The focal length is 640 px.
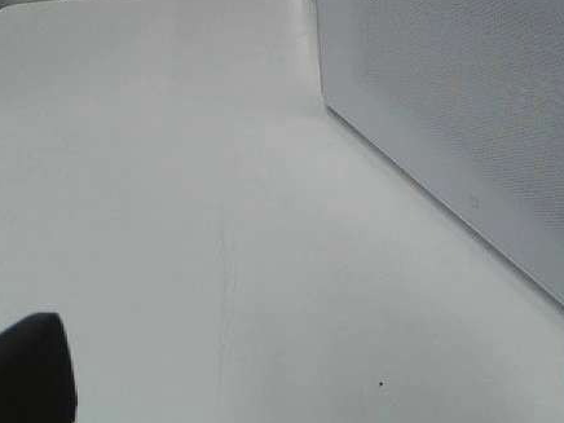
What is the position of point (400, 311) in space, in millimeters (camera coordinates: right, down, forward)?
(77, 64, 411)

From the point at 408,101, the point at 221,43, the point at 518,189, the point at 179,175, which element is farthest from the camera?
the point at 221,43

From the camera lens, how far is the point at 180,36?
0.635m

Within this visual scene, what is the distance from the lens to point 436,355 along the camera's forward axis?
389 millimetres

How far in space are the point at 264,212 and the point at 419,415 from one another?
18.5 centimetres

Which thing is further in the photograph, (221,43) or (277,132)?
(221,43)

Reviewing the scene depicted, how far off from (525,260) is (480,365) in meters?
0.077

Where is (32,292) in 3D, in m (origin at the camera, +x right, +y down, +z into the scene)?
(-0.170, 0.055, 0.455)

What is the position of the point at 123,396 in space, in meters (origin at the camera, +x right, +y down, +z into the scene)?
(-0.095, 0.111, 0.398)

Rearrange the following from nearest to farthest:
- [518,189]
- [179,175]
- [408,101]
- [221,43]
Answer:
[518,189] < [408,101] < [179,175] < [221,43]

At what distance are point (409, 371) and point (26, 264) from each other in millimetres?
278

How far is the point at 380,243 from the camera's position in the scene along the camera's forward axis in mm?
447

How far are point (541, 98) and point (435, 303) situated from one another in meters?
0.153

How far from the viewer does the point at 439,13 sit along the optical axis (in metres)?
0.356

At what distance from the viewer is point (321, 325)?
0.412m

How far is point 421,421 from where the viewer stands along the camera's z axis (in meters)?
0.365

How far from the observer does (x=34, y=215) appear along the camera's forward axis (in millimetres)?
502

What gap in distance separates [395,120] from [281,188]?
102 mm

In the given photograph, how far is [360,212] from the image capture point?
18.37 inches

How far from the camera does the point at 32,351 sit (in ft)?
0.360

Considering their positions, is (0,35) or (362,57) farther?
(0,35)

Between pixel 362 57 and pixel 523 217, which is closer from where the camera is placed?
pixel 523 217

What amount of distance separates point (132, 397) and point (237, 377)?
63 millimetres
